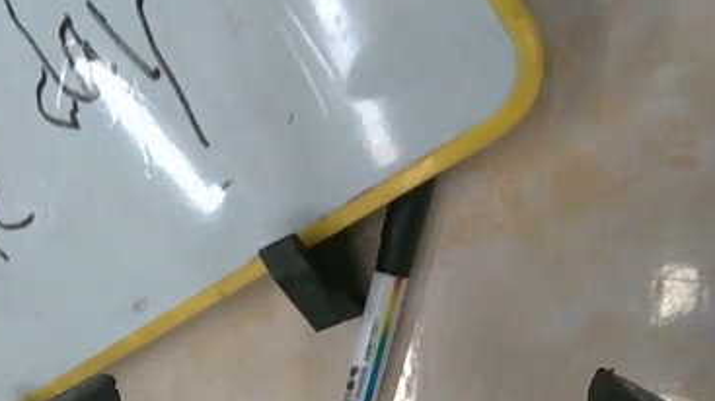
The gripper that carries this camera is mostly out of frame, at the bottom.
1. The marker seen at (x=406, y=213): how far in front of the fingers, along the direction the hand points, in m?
0.080
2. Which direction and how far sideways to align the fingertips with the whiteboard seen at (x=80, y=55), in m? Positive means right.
-0.078
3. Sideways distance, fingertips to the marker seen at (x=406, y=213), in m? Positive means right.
0.012
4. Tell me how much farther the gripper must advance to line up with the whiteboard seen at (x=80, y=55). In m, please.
0.104
